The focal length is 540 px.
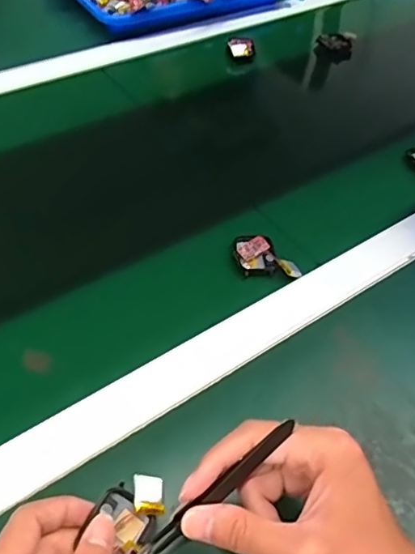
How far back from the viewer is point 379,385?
1.408 feet

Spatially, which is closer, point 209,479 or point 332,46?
point 209,479

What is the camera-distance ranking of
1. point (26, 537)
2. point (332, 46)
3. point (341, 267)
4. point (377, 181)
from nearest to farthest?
point (26, 537) < point (341, 267) < point (377, 181) < point (332, 46)

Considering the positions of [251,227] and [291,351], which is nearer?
[291,351]

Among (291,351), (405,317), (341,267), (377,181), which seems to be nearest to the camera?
(291,351)

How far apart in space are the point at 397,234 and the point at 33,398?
387mm

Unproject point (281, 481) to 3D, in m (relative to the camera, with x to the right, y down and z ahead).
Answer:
(0.042, 0.116, 0.310)

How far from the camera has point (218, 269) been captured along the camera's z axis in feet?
1.603

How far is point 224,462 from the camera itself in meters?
0.291

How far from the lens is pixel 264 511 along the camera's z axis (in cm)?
30.8

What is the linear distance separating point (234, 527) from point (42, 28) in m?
0.713

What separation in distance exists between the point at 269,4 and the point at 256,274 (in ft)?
1.889

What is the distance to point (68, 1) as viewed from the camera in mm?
782

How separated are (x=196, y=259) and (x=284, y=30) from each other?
1.598 feet

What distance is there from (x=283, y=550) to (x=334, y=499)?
0.036 m

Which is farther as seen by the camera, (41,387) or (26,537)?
(41,387)

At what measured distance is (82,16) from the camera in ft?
2.543

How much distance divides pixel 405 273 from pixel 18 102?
532mm

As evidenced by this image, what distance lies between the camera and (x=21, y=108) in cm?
71.7

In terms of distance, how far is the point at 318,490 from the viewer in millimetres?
281

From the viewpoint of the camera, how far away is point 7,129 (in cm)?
72.7

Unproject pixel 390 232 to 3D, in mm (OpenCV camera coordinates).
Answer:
(185, -45, 562)

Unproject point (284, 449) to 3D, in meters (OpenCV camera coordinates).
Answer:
(0.041, 0.092, 0.290)
